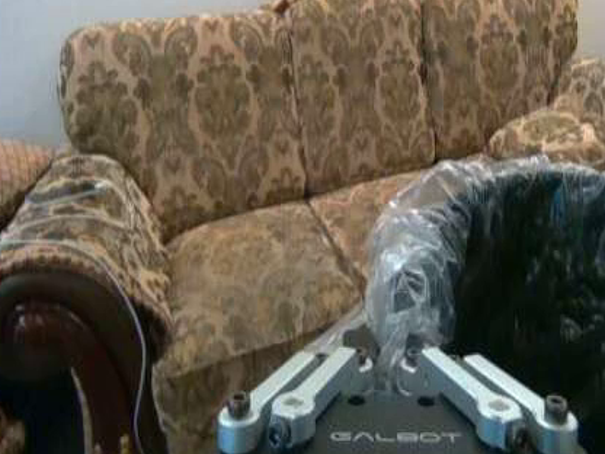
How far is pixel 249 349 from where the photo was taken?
116.4cm

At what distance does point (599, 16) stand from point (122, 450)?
2621mm

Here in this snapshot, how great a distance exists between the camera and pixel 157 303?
48.23 inches

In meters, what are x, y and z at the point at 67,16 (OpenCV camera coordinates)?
(-0.827, -0.561, 1.732)

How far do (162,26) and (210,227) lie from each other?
20.34 inches

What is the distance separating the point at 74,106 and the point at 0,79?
407 millimetres

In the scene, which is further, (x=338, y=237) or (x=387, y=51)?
(x=387, y=51)

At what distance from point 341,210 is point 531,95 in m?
0.947

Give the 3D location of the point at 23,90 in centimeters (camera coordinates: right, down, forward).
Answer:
(-98.2, -36.6, 176.4)

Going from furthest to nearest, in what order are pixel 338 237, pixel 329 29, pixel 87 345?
pixel 329 29, pixel 338 237, pixel 87 345

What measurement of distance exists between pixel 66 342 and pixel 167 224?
57.6 cm

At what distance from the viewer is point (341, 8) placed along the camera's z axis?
170.3 cm

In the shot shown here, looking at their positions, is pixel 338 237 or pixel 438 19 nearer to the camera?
pixel 338 237

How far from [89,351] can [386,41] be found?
1.240m

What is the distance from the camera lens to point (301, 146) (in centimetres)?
171.7

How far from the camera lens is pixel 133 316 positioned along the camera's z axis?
1128mm

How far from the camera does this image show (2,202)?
56.00 inches

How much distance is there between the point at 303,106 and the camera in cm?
170.8

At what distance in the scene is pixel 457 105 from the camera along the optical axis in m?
1.820

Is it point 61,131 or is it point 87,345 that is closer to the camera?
point 87,345

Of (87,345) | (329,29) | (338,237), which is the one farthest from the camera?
(329,29)

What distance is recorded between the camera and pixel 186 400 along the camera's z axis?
1154mm

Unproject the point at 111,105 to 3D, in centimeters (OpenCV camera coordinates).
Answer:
(-60.4, -29.3, 155.5)
